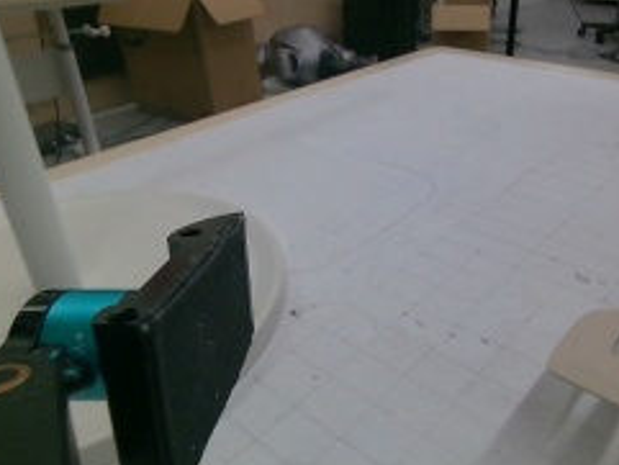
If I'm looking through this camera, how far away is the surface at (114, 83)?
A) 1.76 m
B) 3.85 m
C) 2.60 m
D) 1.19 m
C
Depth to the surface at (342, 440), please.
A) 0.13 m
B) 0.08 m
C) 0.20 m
C
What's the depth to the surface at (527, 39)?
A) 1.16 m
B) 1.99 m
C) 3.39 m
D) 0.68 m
C
